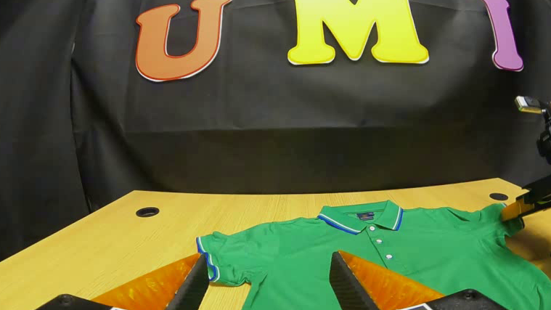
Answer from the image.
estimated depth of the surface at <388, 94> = 46.9 centimeters
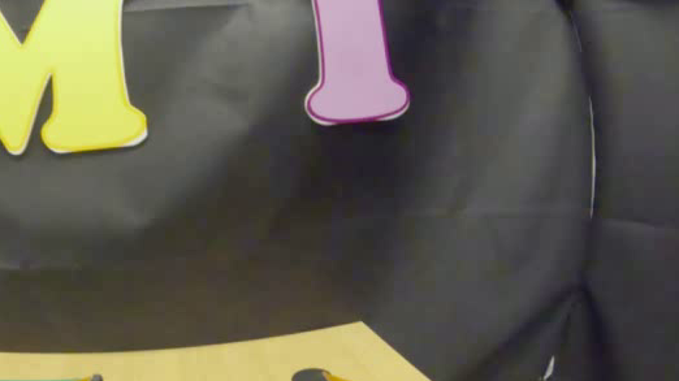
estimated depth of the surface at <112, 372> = 46.0 centimeters
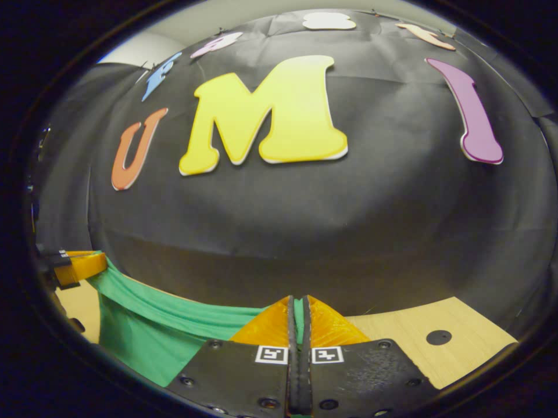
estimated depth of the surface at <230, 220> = 47.8 centimeters
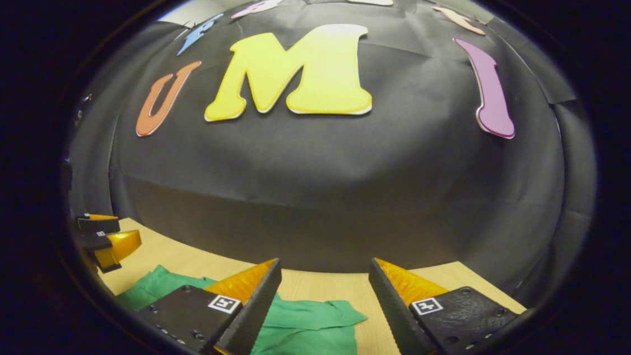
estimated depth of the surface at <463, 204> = 44.5 centimeters
